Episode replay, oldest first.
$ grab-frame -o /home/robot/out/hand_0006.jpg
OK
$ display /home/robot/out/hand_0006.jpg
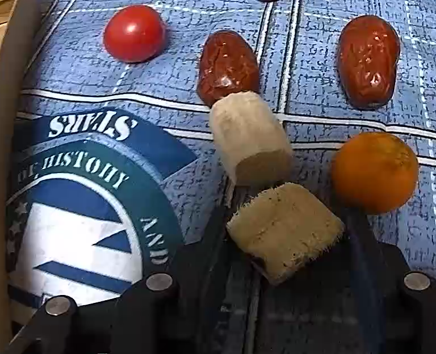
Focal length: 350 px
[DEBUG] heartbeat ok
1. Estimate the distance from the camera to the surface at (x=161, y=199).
14.2 centimeters
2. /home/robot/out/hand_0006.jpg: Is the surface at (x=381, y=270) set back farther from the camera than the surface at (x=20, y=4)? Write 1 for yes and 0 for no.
0
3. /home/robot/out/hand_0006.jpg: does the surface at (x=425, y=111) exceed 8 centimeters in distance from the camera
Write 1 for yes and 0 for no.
1
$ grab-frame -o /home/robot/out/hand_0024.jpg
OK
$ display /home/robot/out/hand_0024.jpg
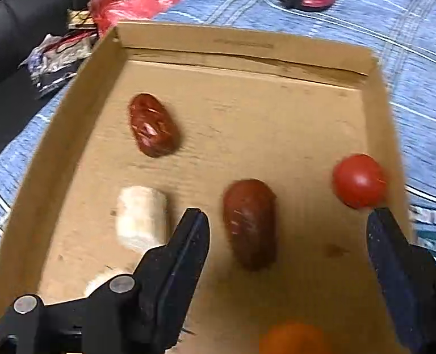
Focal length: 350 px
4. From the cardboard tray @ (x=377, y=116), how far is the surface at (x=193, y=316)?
17.1 centimeters
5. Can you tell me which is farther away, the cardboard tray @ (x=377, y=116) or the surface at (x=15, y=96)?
The surface at (x=15, y=96)
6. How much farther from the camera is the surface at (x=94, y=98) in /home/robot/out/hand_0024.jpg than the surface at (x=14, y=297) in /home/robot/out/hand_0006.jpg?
11.3 centimeters
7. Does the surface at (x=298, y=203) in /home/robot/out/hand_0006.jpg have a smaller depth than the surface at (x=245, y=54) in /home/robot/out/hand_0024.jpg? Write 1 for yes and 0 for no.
1
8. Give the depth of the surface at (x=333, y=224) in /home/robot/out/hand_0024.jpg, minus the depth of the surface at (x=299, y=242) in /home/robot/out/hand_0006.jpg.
9.7 centimeters
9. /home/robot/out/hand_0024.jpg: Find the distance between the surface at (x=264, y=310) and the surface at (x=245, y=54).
17.7 centimeters
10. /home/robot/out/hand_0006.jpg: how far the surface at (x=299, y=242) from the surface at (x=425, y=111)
10.3 centimeters
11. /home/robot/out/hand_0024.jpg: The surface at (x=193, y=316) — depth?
17.4 centimeters
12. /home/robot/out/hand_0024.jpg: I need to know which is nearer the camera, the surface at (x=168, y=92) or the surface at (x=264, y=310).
The surface at (x=264, y=310)
